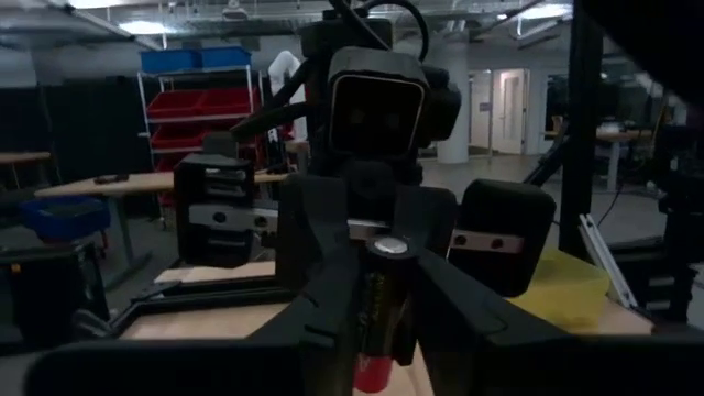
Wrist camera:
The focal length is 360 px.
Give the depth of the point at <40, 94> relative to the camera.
About 364.4 centimetres.
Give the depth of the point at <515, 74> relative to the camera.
About 502.1 centimetres.
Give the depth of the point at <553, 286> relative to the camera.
About 44.7 centimetres.
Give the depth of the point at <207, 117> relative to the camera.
About 358.1 centimetres.
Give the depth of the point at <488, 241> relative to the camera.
About 18.5 centimetres.
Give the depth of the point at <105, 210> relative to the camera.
About 294.7 centimetres.
